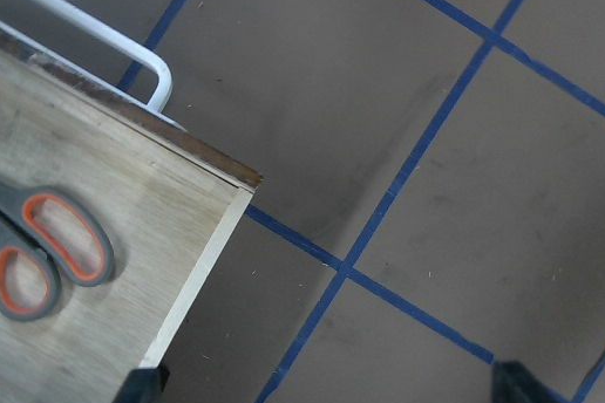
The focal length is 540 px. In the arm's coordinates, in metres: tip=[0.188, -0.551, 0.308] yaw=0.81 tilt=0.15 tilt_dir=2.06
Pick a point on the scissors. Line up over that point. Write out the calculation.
Scissors: pixel (35, 229)
Where the gripper would land: (282, 259)
Error right in the picture: about -0.156 m
Error up in the picture: about 0.036 m
Picture right, in the arm's axes = (cos(yaw), sin(yaw)) = (cos(0.81), sin(0.81)) = (0.689, 0.724)
Picture up, in the arm's axes = (-sin(yaw), cos(yaw)) = (-0.724, 0.689)
Move = error right * picture right + error up * picture up = -0.156 * (0.689, 0.724) + 0.036 * (-0.724, 0.689) = (-0.134, -0.088) m
Goal = tip + move = (0.188, -0.551) + (-0.134, -0.088) = (0.054, -0.639) m
Length of the move = sqrt((-0.134)^2 + (-0.088)^2) = 0.160 m
Lined up before the move (within 0.02 m)? 0.160 >= 0.02, so no
